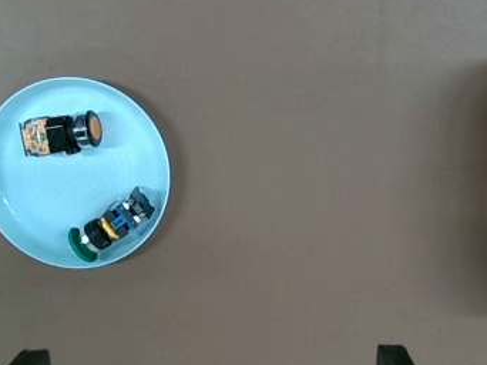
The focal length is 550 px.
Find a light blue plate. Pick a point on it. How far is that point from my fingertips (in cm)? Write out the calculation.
Where the fingertips would meet: pixel (217, 357), depth ≈ 16.4 cm
Light blue plate: pixel (37, 198), depth ≈ 54.5 cm
Ahead = object depth − fingertip depth = 54.5 − 16.4 = 38.1 cm
Right of the fingertips ≈ -20.2 cm
Down from the fingertips ≈ -1.3 cm
Distance = √(ahead² + right² + down²) = √(38.1² + (-20.2)² + (-1.3)²) = 43.1 cm
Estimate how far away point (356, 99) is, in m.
0.528
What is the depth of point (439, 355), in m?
0.563
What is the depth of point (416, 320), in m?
0.558
